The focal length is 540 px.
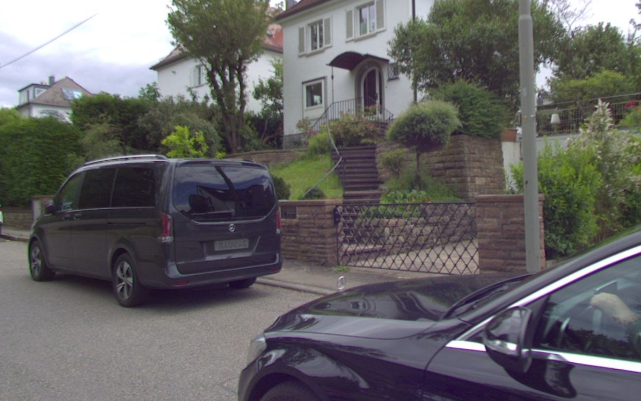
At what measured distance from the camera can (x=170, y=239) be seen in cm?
656

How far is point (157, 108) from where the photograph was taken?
74.6 ft

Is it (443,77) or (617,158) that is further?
(443,77)

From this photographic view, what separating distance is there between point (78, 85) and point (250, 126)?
40582mm

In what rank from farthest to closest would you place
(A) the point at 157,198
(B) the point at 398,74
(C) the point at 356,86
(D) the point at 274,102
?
(D) the point at 274,102, (C) the point at 356,86, (B) the point at 398,74, (A) the point at 157,198

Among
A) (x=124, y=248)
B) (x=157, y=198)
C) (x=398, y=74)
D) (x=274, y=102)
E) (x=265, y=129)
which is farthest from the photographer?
(x=274, y=102)

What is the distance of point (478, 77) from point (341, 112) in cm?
939

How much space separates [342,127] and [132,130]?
9.79 metres

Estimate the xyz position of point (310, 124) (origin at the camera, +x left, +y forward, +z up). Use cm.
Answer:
(36, 2225, 306)

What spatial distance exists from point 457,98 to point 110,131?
13478mm

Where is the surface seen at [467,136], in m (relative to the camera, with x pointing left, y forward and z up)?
(-3.94, 13.93, 1.66)

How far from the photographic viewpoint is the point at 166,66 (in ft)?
118

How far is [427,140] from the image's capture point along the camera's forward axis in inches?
492

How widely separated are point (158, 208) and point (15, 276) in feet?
16.4

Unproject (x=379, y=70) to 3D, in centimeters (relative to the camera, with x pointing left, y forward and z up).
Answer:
(-247, 2185, 526)

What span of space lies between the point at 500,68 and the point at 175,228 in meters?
11.1

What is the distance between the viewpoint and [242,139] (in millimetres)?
25767

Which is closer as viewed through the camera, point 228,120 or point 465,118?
point 465,118

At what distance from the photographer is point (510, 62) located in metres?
14.2

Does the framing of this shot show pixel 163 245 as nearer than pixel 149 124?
Yes

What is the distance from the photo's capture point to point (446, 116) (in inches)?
487

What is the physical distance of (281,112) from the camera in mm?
32853

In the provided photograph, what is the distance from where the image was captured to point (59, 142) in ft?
71.7
